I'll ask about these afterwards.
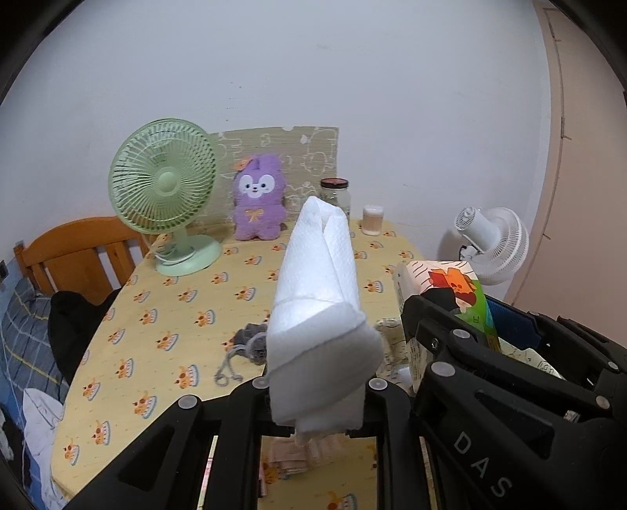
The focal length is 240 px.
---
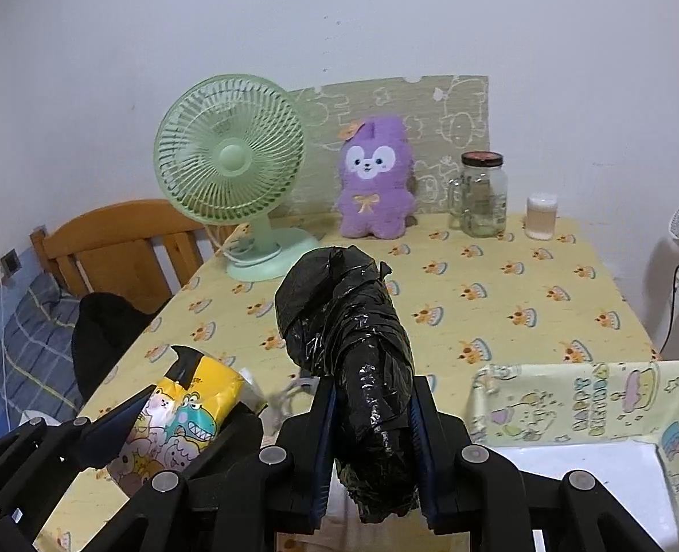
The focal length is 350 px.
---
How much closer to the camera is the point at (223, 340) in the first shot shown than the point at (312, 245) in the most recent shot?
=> 29.1 centimetres.
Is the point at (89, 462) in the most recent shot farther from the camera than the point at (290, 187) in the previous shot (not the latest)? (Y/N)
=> N.
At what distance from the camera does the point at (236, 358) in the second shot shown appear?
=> 40.6 centimetres.
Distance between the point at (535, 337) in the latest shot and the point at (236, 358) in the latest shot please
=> 35.0 centimetres.
